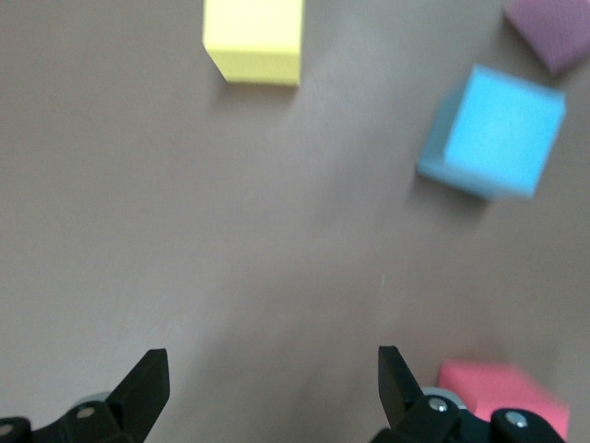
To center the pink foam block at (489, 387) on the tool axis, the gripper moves 16 cm to the right and 8 cm down.
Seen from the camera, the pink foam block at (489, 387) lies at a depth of 27 cm.
